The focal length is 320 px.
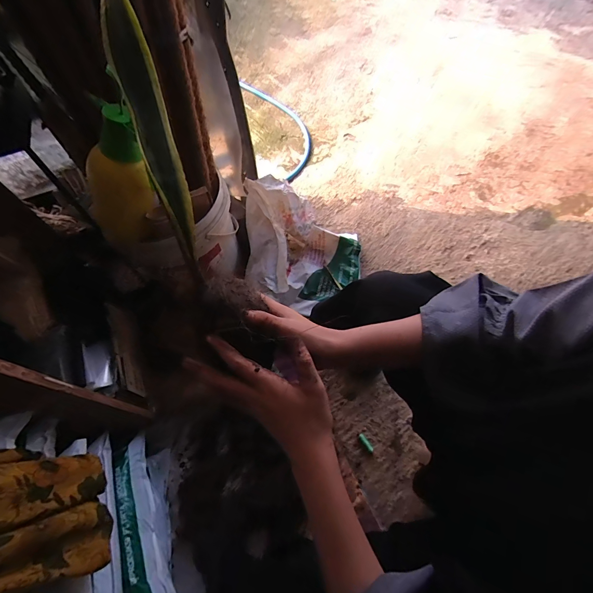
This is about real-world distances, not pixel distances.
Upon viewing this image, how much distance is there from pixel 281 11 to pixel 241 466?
7.155 feet

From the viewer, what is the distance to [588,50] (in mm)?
1708

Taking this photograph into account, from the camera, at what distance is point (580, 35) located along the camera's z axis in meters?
1.78

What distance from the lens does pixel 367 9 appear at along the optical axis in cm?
177.4

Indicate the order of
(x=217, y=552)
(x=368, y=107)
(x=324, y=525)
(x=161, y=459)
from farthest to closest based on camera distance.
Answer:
(x=368, y=107), (x=161, y=459), (x=217, y=552), (x=324, y=525)

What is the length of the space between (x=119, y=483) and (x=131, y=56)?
728mm

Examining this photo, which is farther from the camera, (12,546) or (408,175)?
(408,175)

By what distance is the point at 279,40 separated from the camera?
1.65 meters

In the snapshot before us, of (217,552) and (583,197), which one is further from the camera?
(583,197)

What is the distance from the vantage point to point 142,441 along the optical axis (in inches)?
29.16

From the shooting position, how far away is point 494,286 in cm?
41.8

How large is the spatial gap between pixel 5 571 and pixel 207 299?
37.3 cm

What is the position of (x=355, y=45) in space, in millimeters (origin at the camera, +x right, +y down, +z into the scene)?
(316, -1345, 1708)

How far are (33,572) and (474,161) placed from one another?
163.8 centimetres

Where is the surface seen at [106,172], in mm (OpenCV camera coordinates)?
(-351, -228, 587)

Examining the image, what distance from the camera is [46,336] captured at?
25.51 inches

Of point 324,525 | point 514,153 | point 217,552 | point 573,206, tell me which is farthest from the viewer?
point 514,153

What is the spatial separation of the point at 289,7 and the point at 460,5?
1003 mm

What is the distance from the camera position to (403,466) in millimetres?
789

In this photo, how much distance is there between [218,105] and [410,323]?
791mm

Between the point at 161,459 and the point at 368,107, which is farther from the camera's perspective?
the point at 368,107

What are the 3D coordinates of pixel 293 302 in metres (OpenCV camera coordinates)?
(-0.009, 0.019, 0.994)

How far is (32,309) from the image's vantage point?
0.64 metres
